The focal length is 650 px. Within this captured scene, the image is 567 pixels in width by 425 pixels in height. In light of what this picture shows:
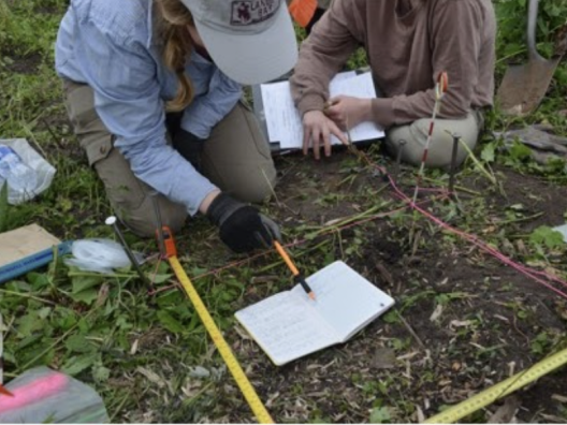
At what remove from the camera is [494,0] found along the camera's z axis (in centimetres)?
432

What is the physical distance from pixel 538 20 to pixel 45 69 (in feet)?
10.0

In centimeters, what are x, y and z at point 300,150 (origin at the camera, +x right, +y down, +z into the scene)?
(9, -32, 333)

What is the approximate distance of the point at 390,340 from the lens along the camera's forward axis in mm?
2185

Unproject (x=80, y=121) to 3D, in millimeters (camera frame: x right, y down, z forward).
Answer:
(-925, -412, 2984)

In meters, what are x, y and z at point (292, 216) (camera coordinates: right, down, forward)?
(0.04, 0.02, 2.87)

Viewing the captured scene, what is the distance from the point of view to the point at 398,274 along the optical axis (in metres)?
2.43

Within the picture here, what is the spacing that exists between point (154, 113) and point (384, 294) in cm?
112

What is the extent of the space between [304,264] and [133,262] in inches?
25.8

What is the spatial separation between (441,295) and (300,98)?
1.43 meters

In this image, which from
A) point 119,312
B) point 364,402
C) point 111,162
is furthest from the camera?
point 111,162

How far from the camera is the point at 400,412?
196 cm

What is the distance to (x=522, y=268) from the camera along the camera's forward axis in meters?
2.38

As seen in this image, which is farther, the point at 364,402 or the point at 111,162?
the point at 111,162

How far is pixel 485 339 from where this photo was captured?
2.12 m

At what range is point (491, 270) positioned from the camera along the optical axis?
2399mm

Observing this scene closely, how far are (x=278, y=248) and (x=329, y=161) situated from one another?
3.06 feet

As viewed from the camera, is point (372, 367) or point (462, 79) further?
point (462, 79)

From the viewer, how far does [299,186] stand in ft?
10.2

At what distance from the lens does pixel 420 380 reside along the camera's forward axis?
2.04 metres

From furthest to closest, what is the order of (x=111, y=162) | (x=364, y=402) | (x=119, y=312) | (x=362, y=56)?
(x=362, y=56)
(x=111, y=162)
(x=119, y=312)
(x=364, y=402)

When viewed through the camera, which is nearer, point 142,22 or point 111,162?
point 142,22

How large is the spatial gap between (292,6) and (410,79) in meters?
0.88
